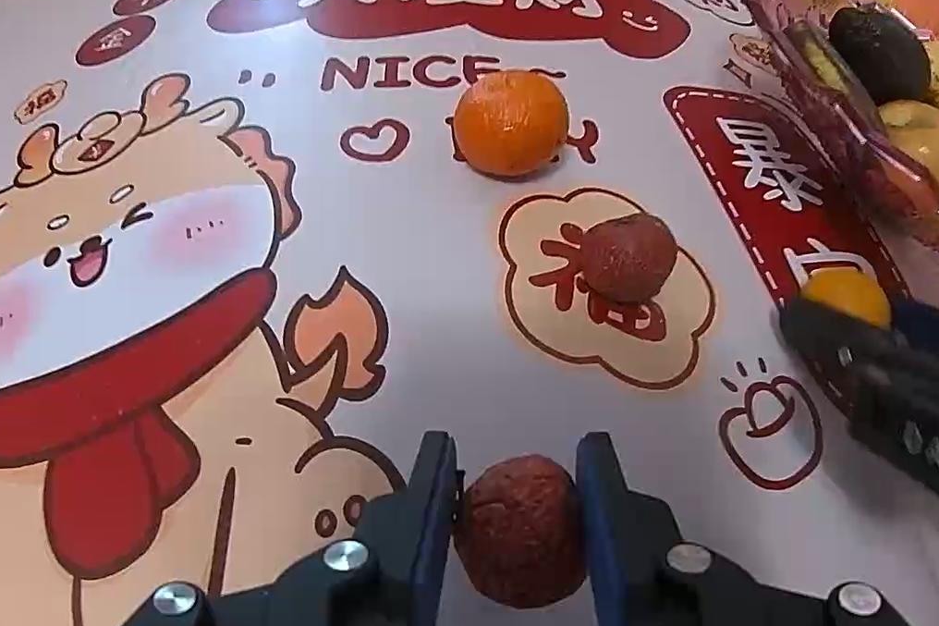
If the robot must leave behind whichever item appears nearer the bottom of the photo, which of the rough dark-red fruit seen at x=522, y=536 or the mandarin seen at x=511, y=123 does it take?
the mandarin
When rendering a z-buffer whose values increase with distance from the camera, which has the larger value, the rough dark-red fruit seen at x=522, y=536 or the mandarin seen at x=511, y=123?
the mandarin
